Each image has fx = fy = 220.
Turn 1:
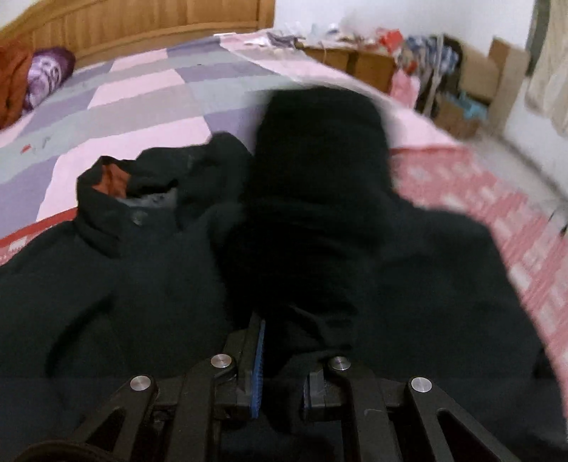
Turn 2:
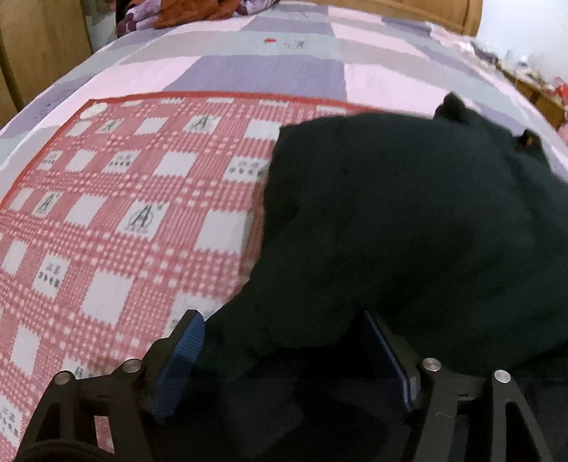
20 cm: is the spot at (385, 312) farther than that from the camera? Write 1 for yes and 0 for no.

0

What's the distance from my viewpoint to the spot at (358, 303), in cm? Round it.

10 cm

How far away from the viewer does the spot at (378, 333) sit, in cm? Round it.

8 cm

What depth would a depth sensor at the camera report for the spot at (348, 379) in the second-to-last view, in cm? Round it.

7 cm

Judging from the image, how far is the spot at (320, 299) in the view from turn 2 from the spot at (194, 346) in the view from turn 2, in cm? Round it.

7 cm

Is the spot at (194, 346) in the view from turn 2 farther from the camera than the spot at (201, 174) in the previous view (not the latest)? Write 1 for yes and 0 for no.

0

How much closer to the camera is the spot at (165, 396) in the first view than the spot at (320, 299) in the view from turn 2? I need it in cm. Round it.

5 cm

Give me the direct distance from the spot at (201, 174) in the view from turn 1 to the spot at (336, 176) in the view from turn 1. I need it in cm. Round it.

13 cm

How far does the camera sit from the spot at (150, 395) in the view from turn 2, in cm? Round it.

5 cm

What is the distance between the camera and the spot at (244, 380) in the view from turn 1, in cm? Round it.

7 cm

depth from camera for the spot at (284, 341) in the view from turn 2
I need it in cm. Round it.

10 cm

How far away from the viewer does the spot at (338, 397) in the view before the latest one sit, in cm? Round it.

6 cm

